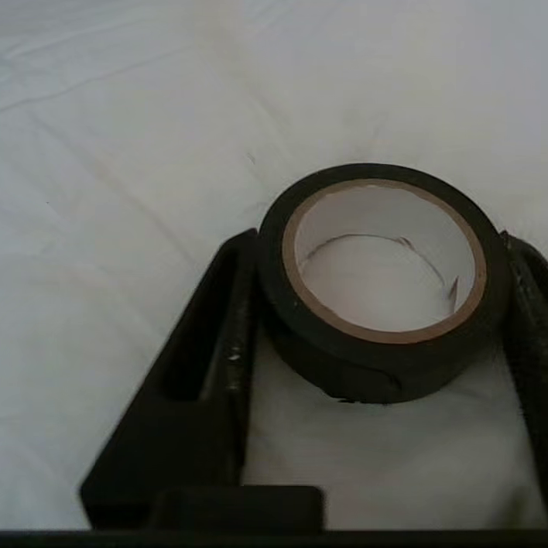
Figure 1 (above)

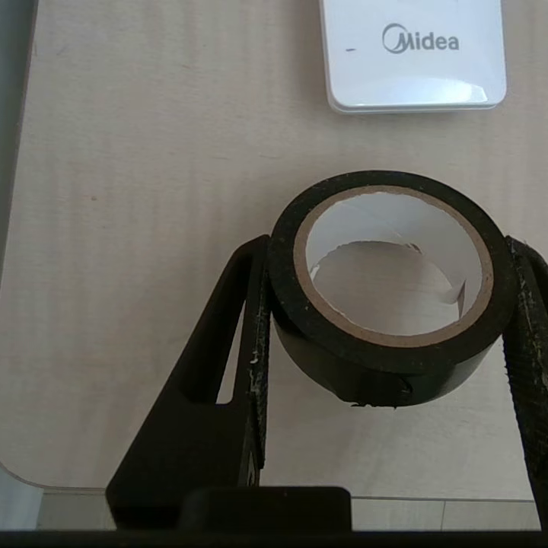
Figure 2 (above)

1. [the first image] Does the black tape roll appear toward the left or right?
right
